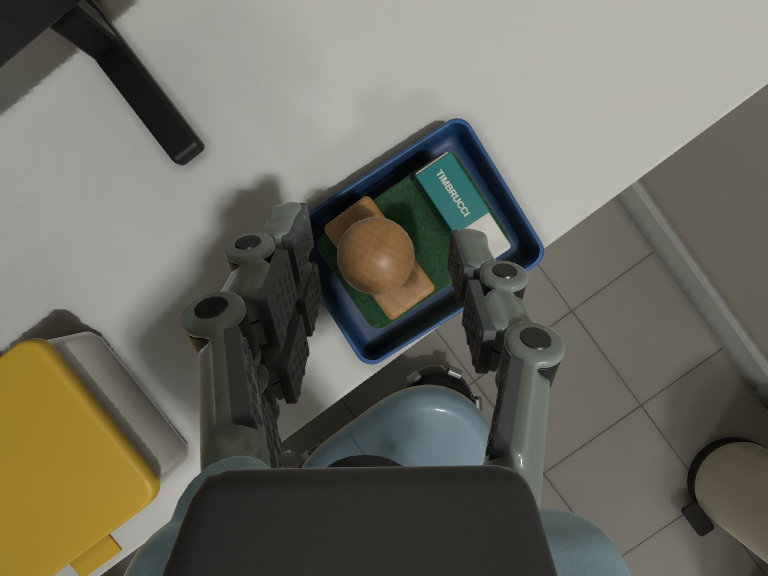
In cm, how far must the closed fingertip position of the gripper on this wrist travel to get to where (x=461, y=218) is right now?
7.5

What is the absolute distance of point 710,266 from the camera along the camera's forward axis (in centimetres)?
90.9

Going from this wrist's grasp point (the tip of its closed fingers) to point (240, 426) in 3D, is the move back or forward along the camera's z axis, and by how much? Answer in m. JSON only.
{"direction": "back", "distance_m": 0.076}

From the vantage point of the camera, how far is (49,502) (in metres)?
0.215

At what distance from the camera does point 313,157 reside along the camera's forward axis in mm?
248

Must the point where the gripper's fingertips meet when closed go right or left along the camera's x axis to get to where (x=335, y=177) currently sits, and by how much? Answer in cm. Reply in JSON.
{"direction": "left", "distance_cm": 3.1}

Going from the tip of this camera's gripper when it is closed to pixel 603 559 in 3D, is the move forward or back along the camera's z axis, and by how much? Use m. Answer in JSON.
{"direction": "back", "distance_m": 0.099}

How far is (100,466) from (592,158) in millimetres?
349

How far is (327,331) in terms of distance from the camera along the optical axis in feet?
0.837

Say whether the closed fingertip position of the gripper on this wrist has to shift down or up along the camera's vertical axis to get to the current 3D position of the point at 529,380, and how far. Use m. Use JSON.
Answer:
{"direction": "down", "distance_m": 0.031}

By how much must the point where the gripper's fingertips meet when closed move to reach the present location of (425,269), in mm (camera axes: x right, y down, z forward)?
(24, -1, 70)

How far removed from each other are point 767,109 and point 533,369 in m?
0.802

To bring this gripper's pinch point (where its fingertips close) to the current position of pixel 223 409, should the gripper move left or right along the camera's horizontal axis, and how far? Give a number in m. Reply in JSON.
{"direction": "left", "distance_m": 0.029}

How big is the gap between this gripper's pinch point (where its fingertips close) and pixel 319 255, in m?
0.112

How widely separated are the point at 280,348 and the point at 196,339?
0.031m

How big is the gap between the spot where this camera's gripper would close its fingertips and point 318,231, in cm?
11.4

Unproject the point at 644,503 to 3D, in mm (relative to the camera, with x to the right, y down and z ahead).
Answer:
(742, 614, 1080)

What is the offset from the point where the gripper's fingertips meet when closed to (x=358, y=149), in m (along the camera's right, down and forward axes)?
(-0.016, -0.080, 0.102)

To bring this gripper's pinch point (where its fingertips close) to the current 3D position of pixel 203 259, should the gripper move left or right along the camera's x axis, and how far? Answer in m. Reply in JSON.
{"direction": "left", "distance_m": 0.120}

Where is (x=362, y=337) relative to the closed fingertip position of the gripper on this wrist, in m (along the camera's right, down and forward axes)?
(-0.014, 0.043, 0.105)
